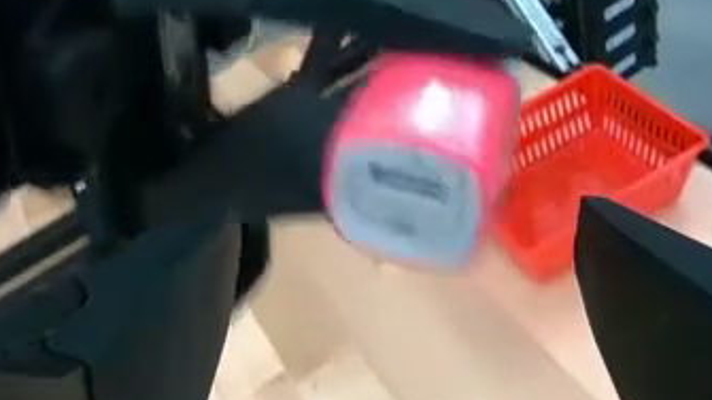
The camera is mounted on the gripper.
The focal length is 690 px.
Q: Shift needed to aim at the pink charger, excluding any forward motion, in m? Return JSON. Positive means right and down.
A: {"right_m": 0.00, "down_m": -0.01}
Q: Moving forward 0.03 m along where it's aimed, does the hand stay short of the pink charger? Return JSON.
A: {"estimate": false}
